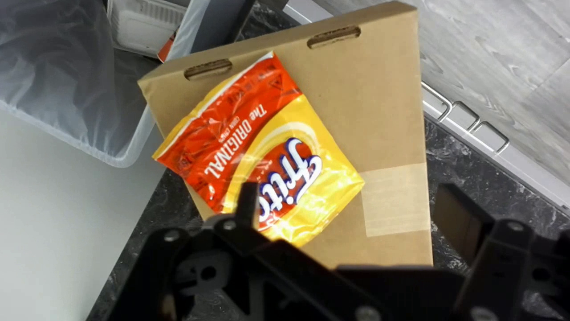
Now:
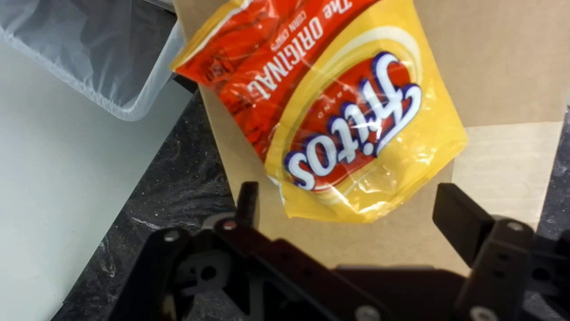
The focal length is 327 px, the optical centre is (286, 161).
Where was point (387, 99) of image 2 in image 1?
[297, 167]
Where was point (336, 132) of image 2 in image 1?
[266, 193]
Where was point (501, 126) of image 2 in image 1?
[386, 169]
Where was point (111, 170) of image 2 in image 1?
[109, 207]
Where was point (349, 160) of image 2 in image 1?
[278, 209]
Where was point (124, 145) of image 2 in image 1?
[119, 183]
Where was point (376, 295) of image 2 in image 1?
on the gripper
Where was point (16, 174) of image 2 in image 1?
[24, 223]
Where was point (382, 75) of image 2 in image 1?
[293, 152]
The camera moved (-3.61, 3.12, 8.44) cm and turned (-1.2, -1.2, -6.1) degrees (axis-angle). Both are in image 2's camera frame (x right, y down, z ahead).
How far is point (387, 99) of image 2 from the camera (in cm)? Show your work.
In image 1: (297, 167)
Lens distortion: small
Without the rotation = (297, 167) rotated by (1.2, 1.2, 6.1) degrees = (304, 162)
Parallax in x = 304 - 387 = -83 px
Pixels from centre = 304 - 286 = 18 px
Depth = (focal length * move right - pixels from centre * move ahead) / parallax = (327 * (-3.61) - 18 * 8.44) / (-83) = (-1180.47 - 151.92) / (-83) = -1332.39 / (-83) = 16.1 cm
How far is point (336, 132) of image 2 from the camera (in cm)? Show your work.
In image 1: (266, 193)
Lens distortion: small
Without the rotation = (266, 193) rotated by (1.2, 1.2, 6.1) degrees = (270, 184)
Parallax in x = 270 - 336 = -66 px
Pixels from centre = 270 - 286 = -16 px
Depth = (focal length * move right - pixels from centre * move ahead) / parallax = (327 * (-3.61) - (-16) * 8.44) / (-66) = (-1180.47 - (-135.04)) / (-66) = -1045.43 / (-66) = 15.8 cm
